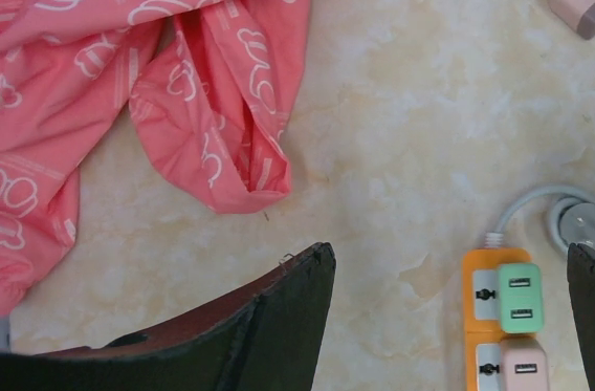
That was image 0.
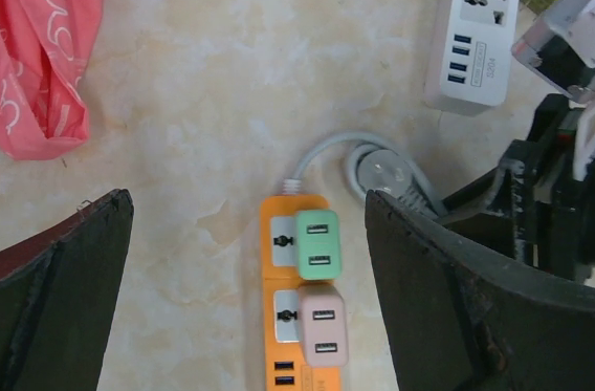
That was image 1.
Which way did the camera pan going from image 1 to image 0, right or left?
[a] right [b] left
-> [b]
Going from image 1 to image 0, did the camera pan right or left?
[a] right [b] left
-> [b]
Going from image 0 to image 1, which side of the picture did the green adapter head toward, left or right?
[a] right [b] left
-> [b]
